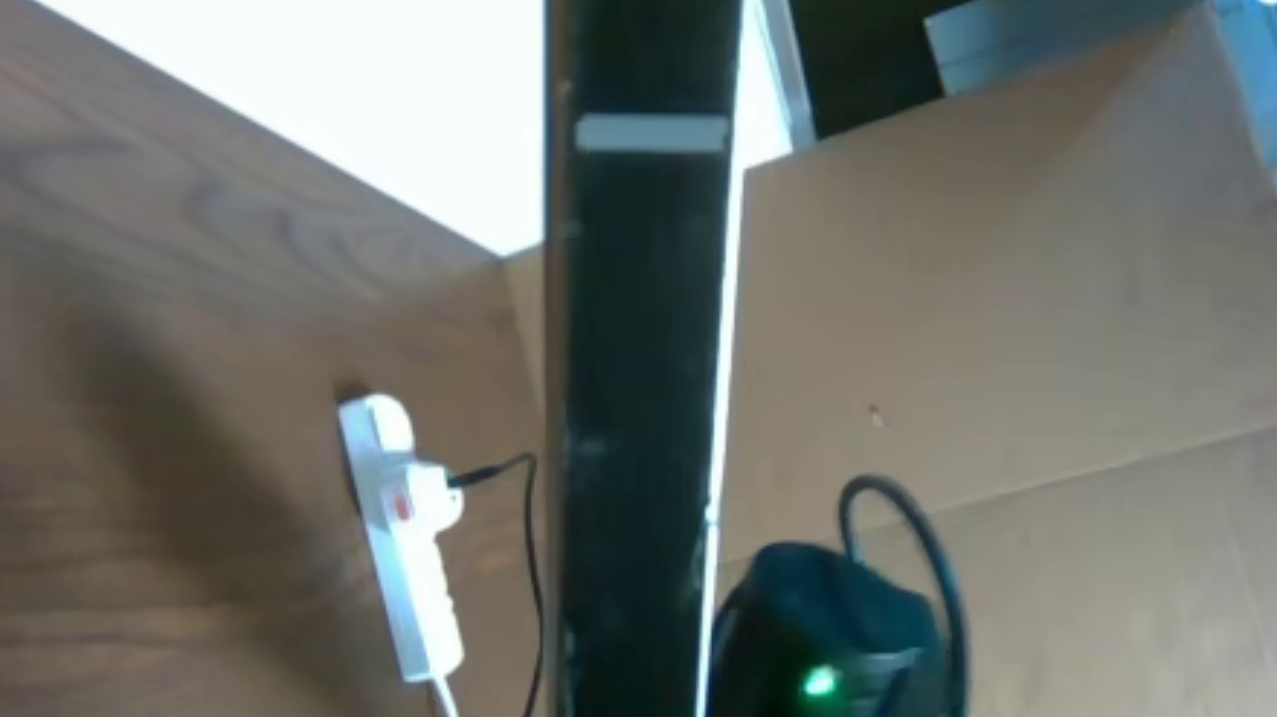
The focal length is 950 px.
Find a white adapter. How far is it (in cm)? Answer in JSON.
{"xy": [410, 500], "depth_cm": 64.6}
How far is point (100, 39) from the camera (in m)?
0.537
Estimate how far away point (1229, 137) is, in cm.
88.6
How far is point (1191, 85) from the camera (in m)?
0.897
